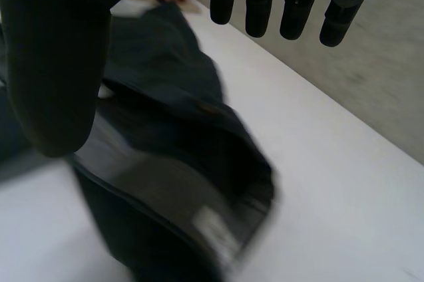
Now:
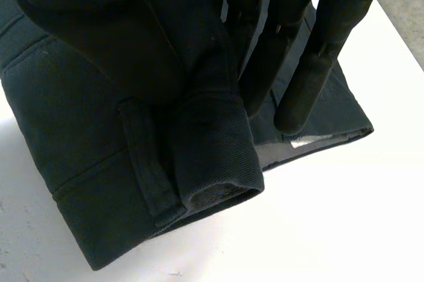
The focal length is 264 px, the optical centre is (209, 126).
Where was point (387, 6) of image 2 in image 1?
[311, 78]
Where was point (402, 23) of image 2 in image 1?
[330, 89]
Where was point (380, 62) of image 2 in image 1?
[324, 138]
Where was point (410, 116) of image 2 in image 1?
[373, 182]
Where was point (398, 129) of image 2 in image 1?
[367, 205]
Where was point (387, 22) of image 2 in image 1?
[317, 92]
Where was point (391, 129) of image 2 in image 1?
[360, 209]
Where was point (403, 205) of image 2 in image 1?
out of view
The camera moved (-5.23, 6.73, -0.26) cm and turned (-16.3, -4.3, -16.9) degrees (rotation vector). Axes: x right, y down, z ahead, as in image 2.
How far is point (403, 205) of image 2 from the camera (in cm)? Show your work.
In image 1: out of view, so can't triangulate
Estimated depth ~ 30.7 cm
